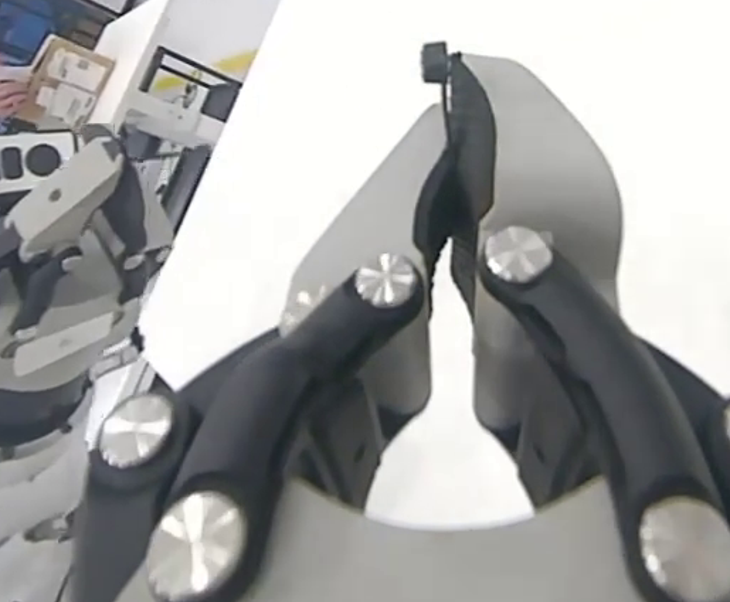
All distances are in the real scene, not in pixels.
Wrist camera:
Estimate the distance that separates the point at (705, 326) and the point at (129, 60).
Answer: 1647 millimeters
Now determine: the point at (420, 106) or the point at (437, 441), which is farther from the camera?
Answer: the point at (420, 106)
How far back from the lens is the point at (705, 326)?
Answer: 237 millimeters
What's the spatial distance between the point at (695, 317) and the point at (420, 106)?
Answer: 252 millimeters
